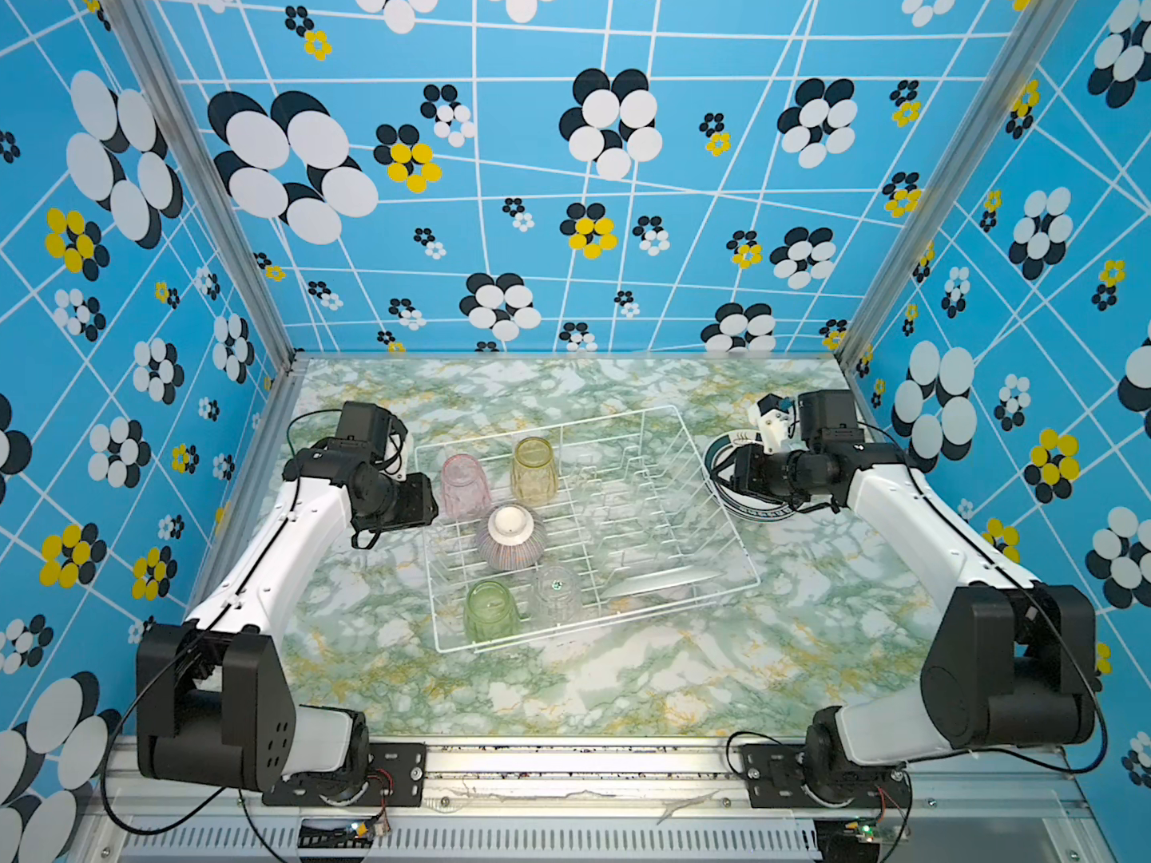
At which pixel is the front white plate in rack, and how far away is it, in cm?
(659, 581), 76.2 cm
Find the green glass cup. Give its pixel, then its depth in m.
(490, 608), 0.787 m
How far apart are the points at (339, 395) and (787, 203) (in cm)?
89.4
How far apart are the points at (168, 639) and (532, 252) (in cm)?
84.8
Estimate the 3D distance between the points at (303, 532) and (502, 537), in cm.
40.1
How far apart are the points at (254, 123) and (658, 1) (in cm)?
61.2
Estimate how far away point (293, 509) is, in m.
0.544
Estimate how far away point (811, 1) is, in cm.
78.1
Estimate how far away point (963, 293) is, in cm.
94.2
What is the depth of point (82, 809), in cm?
72.6
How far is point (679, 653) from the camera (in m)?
0.850
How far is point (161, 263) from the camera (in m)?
0.873
